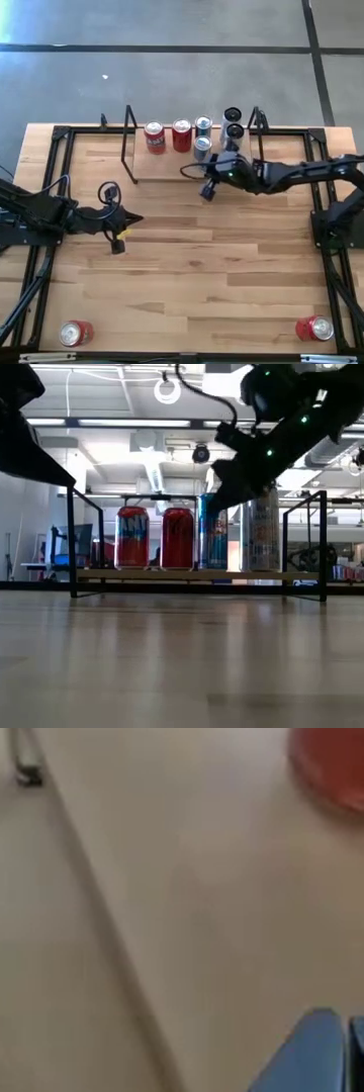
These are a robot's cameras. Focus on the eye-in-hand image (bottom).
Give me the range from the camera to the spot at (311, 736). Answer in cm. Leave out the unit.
27.8
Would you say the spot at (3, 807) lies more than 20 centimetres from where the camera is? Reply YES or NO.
YES
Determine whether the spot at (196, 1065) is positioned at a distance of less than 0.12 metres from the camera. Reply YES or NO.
NO
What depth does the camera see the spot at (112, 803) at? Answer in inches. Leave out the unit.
11.0
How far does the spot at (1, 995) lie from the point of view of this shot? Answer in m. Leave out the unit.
0.278
